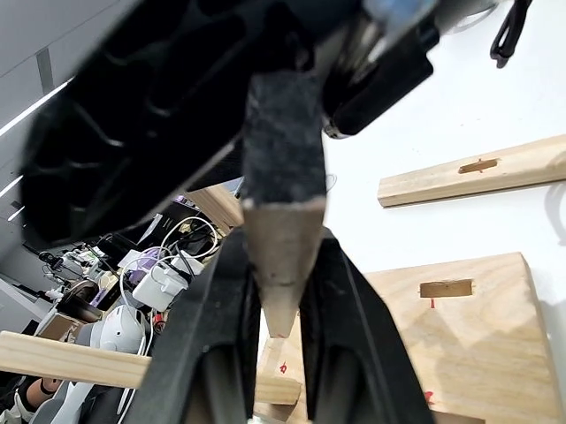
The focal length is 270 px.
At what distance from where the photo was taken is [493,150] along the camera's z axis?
0.26m

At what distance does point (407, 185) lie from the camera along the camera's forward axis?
0.32 metres

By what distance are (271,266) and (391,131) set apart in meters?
0.47

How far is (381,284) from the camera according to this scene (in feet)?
0.80

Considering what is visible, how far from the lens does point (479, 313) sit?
17.8 centimetres

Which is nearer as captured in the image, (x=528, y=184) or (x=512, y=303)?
(x=512, y=303)

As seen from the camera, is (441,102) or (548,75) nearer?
(548,75)

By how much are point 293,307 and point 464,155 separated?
1.077 feet

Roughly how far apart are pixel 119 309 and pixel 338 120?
638 millimetres

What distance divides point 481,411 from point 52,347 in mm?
245

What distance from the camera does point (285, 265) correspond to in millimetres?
56

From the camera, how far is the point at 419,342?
0.19 metres

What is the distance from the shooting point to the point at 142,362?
17.7 cm

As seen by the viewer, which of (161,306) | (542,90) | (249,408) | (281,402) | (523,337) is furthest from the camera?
(161,306)

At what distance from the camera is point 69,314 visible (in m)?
1.15

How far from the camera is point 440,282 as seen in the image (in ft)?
0.69

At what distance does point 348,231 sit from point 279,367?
19.0cm

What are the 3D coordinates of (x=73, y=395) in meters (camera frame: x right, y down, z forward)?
(-0.349, 0.297, 0.448)

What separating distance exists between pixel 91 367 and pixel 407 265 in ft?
0.88

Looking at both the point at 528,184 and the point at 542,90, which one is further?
the point at 542,90

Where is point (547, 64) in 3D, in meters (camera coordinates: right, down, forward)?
(0.315, -0.183, 0.308)

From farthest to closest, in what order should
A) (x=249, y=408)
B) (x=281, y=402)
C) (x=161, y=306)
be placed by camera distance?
(x=161, y=306), (x=281, y=402), (x=249, y=408)

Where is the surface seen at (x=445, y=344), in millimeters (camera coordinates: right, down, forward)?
(110, 84, 180)
